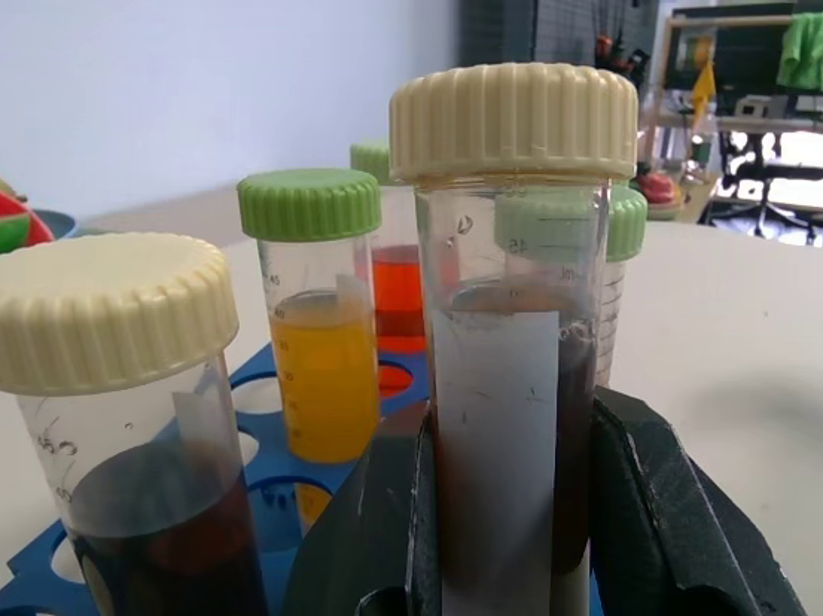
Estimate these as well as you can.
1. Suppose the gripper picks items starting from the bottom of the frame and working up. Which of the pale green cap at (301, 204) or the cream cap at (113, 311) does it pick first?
The cream cap.
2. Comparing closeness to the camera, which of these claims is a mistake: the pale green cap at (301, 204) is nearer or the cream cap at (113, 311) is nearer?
The pale green cap is nearer.
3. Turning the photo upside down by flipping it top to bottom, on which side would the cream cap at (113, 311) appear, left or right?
Left.
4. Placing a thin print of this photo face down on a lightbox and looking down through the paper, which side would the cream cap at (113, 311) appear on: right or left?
Right.
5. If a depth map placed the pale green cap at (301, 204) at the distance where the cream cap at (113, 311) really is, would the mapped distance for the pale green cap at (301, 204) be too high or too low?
Too low.
